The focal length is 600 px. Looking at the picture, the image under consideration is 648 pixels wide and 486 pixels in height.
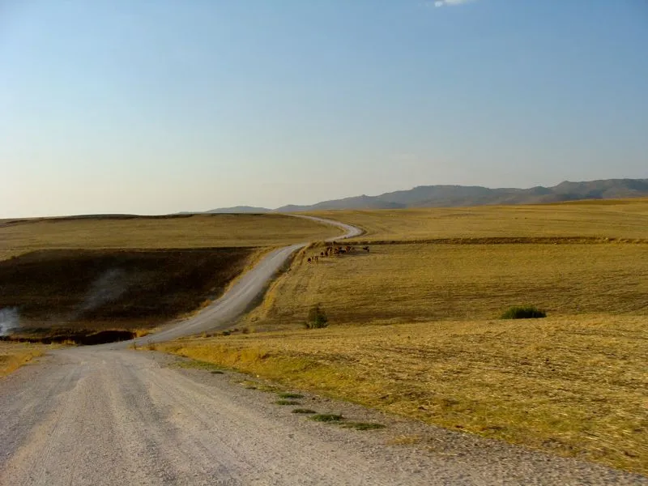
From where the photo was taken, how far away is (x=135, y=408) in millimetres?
11594

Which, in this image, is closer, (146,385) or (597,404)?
(597,404)

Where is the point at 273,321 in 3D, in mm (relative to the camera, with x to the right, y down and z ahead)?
(-3240, 5054, 38281)

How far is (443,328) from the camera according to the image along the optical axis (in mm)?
25203

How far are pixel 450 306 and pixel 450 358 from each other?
2204 cm

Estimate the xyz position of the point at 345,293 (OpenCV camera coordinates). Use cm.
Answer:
(154, 363, 4291)

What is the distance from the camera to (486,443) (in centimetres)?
794

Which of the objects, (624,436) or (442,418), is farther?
(442,418)

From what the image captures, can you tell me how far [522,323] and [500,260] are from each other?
95.5ft

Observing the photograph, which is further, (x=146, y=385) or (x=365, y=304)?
(x=365, y=304)

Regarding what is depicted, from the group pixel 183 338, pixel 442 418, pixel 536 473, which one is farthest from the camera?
pixel 183 338

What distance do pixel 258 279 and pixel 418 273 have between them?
1489cm

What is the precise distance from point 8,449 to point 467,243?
183 feet

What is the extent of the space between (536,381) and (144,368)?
12.9 meters

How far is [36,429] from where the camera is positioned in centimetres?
1009

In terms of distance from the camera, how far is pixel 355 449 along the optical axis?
7770mm

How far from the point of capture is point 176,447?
8.37 metres

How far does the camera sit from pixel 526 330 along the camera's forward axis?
2017cm

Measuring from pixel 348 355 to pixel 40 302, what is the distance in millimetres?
43231

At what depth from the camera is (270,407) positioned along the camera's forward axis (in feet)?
35.4

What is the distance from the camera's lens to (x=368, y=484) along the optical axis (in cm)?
644

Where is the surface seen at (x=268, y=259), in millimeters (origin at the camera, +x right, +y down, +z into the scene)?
(-5841, 1748, 62969)

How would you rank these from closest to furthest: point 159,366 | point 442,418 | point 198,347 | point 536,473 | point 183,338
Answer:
1. point 536,473
2. point 442,418
3. point 159,366
4. point 198,347
5. point 183,338
